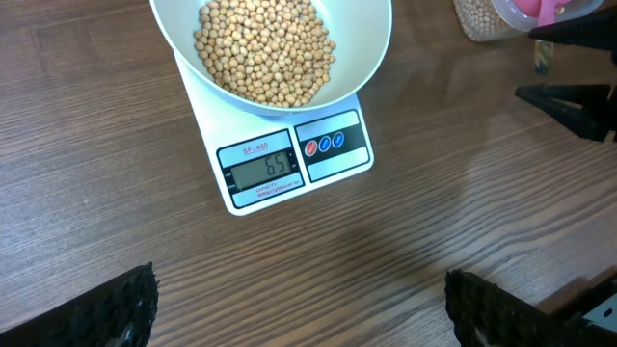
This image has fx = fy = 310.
> If you measured from the camera, would the spot at pixel (307, 212) or the spot at pixel (512, 184) be closer?
spot at pixel (307, 212)
> Tell me: the spot at pixel (452, 179) or the spot at pixel (244, 183), which is nearer the camera?
spot at pixel (244, 183)
> What is the Euclidean distance between the spot at pixel (214, 250) and the spot at pixel (512, 184), in inches?
14.0
> Give me the range from the camera to the spot at pixel (324, 268). Report lengths in inches.
12.1
> Is the spot at pixel (419, 277) nearer to the camera than the spot at pixel (214, 250), or the other way round?
spot at pixel (214, 250)
> how far between the spot at pixel (452, 179) and the spot at pixel (244, 183)
Report lengths in inches.
9.3
> Next, the distance between the spot at pixel (307, 212) and the spot at pixel (419, 277). Report lengths in inches.
5.7
